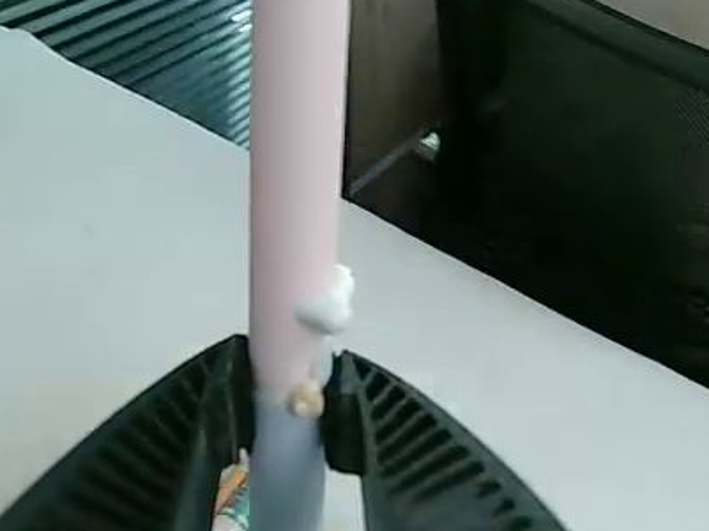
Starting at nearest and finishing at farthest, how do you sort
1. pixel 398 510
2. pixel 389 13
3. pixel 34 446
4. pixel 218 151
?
1. pixel 398 510
2. pixel 34 446
3. pixel 218 151
4. pixel 389 13

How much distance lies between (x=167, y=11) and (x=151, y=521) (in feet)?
3.355

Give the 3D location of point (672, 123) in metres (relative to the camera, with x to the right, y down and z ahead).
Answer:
(0.259, -0.116, 0.656)

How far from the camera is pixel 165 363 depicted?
479 millimetres

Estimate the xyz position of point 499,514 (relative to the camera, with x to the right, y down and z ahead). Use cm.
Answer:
(1.7, 2.9, 9.5)

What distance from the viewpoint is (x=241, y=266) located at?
551 millimetres

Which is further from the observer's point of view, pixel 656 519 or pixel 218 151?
pixel 218 151

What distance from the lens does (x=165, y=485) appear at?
0.097 m

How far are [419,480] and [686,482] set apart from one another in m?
0.425

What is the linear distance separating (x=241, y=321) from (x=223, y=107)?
29.71 inches

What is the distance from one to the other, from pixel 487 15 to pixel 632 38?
0.153 meters

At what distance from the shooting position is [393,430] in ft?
0.369

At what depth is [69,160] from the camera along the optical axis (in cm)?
62.4

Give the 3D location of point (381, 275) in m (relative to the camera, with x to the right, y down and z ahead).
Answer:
(0.018, 0.007, 0.555)

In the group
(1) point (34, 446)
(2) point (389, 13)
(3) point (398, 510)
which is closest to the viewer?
(3) point (398, 510)

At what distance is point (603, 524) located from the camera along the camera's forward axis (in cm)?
44.3

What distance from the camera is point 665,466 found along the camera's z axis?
1.561 feet

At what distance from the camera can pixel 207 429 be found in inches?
4.25

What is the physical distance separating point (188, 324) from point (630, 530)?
0.285 metres

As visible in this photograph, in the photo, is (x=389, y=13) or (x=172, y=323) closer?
(x=172, y=323)

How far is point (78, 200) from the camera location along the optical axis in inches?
23.18

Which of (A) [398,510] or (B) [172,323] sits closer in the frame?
(A) [398,510]

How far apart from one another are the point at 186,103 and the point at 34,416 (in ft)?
2.454
